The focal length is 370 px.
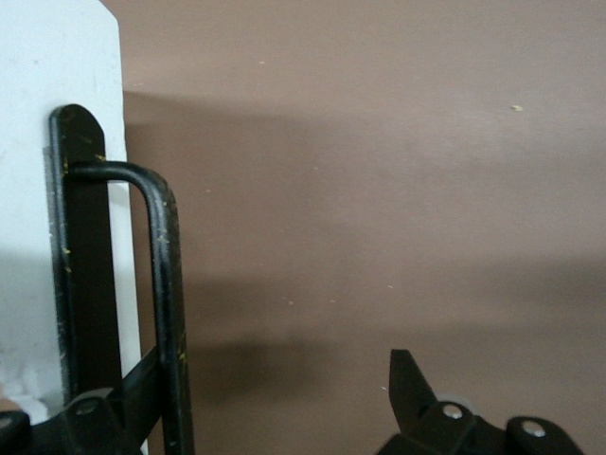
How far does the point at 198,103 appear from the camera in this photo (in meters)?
0.28

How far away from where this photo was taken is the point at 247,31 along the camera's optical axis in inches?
11.04

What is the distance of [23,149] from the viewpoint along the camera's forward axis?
128 mm

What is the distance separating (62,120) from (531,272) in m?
0.31

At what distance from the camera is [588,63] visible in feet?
0.90

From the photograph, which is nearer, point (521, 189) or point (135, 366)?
point (135, 366)

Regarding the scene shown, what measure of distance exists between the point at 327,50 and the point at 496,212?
17.9 cm

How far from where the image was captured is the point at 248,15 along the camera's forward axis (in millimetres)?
280

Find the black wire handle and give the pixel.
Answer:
(166, 285)

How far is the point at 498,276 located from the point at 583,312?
0.07 metres

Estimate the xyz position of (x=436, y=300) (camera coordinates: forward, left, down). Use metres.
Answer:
(0.282, -0.100, 0.053)

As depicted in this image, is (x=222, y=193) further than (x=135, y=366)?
Yes

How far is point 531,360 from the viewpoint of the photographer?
0.920ft

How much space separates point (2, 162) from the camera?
0.12 metres

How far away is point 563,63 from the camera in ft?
0.90

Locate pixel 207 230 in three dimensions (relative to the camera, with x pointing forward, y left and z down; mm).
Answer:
(286, 76, -1)

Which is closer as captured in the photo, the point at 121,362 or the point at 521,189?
the point at 121,362

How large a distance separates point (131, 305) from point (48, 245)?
0.157ft
